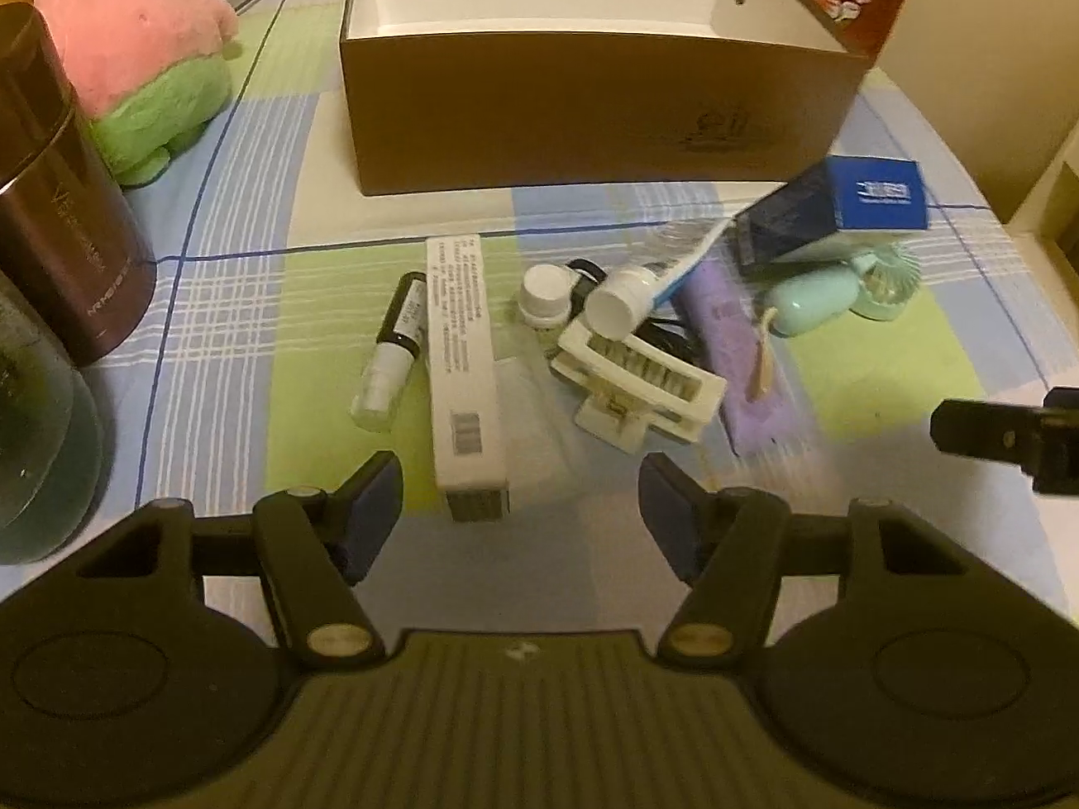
Prompt: Give the 3D distance separating the small dark bottle near (393, 353) and the toothpaste tube near (654, 283). [centimetres] Leave out the unit.
Response: 13.5

Prompt: width of the long white carton? [centimetres] Leave out the unit.
Response: 2.6

Prompt: I'd like the distance from the camera to the dark red canister. [centimetres] Leave out the unit.
Response: 21.1

Prompt: What's nearer the camera in this picture, the open brown box or the white clip holder?
Response: white clip holder

Prompt: distance the white clip holder near (642, 386) and the open brown box near (588, 121)
[centimetres] Leave out the unit.
Response: 17.1

